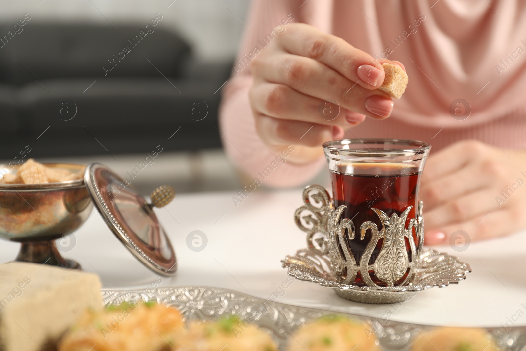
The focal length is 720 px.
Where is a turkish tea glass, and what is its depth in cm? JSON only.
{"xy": [375, 186], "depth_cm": 41.8}
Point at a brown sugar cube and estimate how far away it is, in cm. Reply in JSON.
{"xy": [394, 80], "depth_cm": 43.9}
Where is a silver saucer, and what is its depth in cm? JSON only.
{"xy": [367, 294], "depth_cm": 41.1}
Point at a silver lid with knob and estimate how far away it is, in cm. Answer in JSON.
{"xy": [132, 216], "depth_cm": 45.8}
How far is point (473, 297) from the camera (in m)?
0.42
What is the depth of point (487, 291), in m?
0.43
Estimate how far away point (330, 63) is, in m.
0.46
